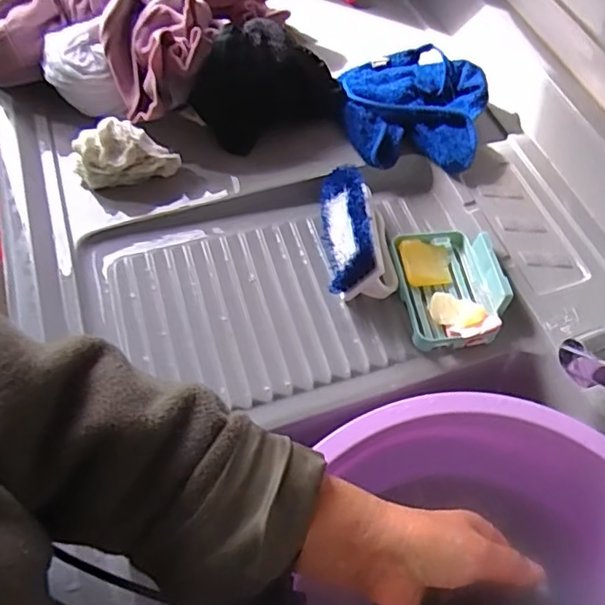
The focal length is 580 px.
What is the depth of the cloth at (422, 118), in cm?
71.3
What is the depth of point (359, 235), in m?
0.587
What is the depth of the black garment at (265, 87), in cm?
68.9
